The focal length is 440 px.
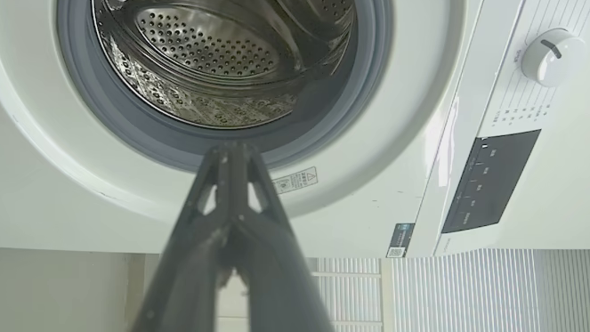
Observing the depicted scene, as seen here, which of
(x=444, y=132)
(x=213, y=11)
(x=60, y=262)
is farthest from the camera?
(x=60, y=262)

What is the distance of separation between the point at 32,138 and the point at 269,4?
1.587 ft

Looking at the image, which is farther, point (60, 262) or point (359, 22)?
point (60, 262)

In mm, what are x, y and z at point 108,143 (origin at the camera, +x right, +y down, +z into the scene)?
(-228, -26, 510)

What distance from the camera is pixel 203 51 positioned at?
825mm

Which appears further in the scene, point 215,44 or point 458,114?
point 215,44

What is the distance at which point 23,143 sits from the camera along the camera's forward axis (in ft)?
1.576

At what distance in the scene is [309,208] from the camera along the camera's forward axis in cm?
57.7

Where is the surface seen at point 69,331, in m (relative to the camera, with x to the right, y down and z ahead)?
(-0.623, 0.461, 1.173)

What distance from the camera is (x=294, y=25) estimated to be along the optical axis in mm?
803

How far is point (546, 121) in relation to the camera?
539 mm

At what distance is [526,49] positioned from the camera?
1.537 feet

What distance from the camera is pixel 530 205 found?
64.4cm

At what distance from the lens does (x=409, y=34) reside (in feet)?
1.477

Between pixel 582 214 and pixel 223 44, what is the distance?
642 millimetres

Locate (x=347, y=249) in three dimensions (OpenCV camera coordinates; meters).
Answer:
(0.068, 0.113, 0.620)

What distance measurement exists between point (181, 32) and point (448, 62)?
526 millimetres

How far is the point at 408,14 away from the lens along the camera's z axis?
1.438ft

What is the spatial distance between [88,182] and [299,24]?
1.553 feet

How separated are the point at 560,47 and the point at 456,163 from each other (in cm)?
16.4

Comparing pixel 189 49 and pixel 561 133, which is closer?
pixel 561 133

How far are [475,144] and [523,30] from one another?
13.9 centimetres

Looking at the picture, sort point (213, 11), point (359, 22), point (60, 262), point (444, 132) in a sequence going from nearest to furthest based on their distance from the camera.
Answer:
point (359, 22)
point (444, 132)
point (213, 11)
point (60, 262)
